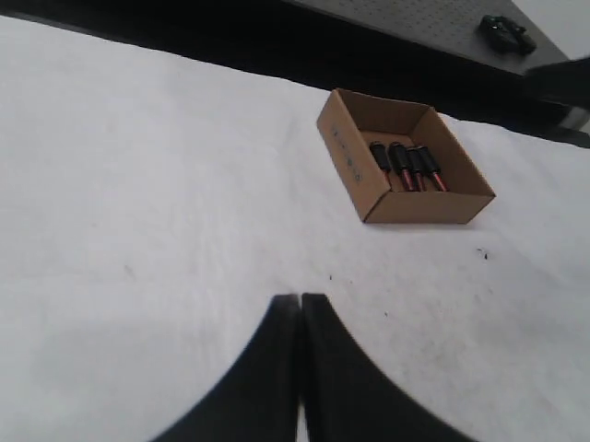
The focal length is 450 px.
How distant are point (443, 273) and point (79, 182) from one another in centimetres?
34.0

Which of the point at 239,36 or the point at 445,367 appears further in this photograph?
the point at 239,36

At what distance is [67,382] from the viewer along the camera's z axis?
264 millimetres

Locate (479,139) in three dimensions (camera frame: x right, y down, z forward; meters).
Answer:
(0.273, -0.092, 0.680)

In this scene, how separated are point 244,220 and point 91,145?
144 mm

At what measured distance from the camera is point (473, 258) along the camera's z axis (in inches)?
19.17

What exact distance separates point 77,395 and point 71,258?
0.306ft

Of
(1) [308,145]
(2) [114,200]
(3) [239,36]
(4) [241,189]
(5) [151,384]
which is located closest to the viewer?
(5) [151,384]

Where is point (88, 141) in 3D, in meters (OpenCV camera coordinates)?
(-0.176, -0.051, 0.389)

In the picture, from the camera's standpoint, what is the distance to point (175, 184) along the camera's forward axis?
0.394m

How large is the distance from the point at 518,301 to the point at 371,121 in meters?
0.258

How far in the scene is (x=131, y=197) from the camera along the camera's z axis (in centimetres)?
36.7

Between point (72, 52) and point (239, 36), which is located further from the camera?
point (239, 36)

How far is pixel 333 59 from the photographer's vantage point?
67.0cm

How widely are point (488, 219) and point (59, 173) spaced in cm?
45.7

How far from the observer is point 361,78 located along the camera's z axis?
2.239ft

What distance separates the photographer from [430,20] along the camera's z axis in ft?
2.478

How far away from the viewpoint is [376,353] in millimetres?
360

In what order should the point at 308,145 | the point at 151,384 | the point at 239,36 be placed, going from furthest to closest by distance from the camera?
1. the point at 239,36
2. the point at 308,145
3. the point at 151,384

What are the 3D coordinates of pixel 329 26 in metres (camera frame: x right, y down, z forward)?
(0.047, -0.242, 0.632)

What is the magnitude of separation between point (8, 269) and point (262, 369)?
10.89 inches

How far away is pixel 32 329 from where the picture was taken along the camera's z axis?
0.275 metres

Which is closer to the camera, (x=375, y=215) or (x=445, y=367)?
(x=445, y=367)
